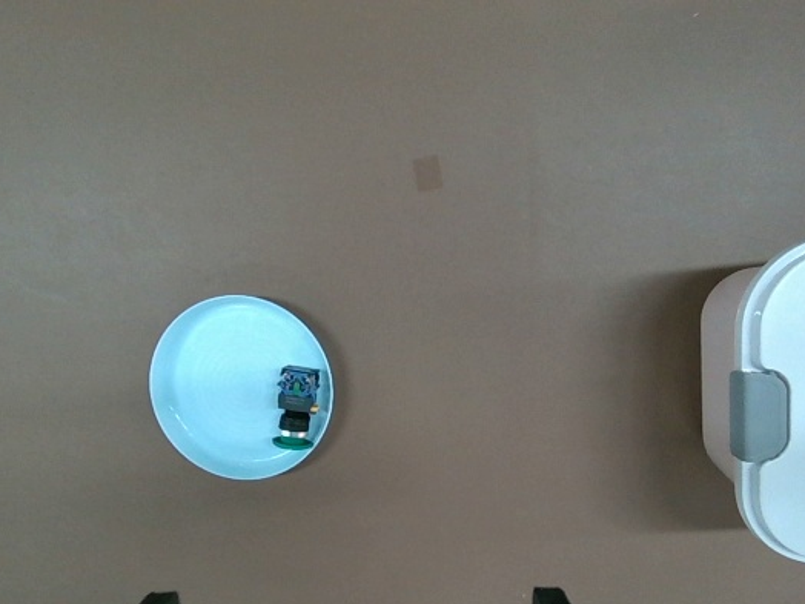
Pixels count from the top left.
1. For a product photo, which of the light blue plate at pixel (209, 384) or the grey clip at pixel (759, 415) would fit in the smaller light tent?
the grey clip
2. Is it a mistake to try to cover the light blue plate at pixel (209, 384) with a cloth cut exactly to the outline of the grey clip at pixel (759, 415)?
yes
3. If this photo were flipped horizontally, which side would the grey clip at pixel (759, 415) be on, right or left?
left
